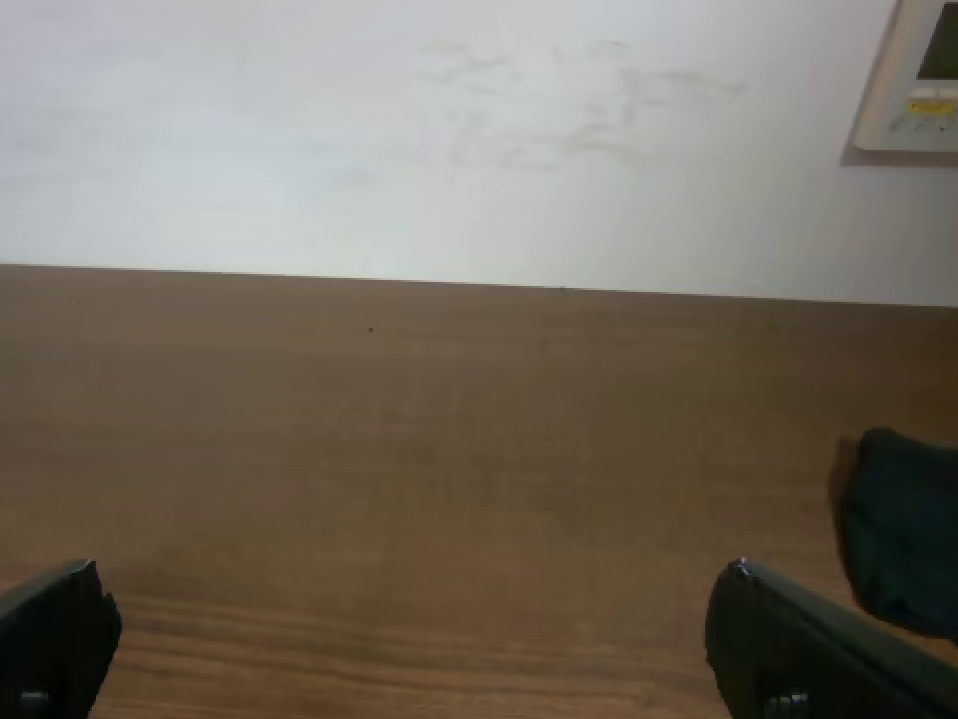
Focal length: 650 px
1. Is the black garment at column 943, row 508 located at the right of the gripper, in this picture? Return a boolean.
true
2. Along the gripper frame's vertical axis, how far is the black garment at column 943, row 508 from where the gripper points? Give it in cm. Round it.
15 cm down
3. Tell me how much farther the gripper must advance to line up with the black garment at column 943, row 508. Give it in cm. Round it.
21 cm
